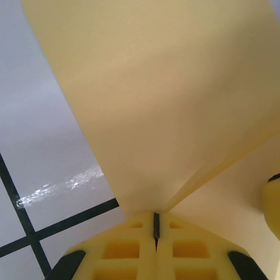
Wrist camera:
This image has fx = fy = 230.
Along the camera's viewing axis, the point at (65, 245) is 0.10m out.
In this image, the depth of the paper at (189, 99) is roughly 0.10m.
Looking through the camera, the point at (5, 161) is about 0.10m away.
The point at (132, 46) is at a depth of 0.10m.
